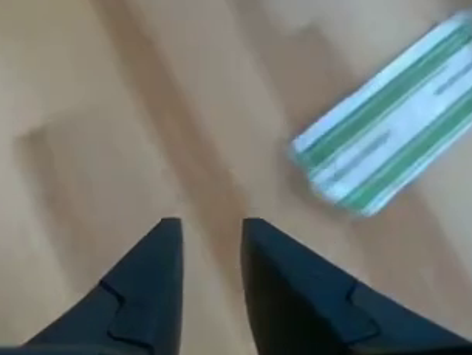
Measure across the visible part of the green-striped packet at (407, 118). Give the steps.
Physical size ≈ 3.5 cm
Edges: (375, 77), (437, 156)
Size in the image = sqrt((437 - 375)^2 + (156 - 77)^2) = 100 px
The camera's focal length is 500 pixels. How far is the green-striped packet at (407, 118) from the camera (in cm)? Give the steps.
Distance from the camera = focal length * physical size / size in the image = 500 * 3.5 / 100 = 17.5 cm
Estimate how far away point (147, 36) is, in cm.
17.2
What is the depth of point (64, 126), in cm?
16.4
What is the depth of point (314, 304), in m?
0.067
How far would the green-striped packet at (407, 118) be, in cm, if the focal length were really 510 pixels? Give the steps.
Distance from the camera = focal length * physical size / size in the image = 510 * 3.5 / 100 = 17.9 cm
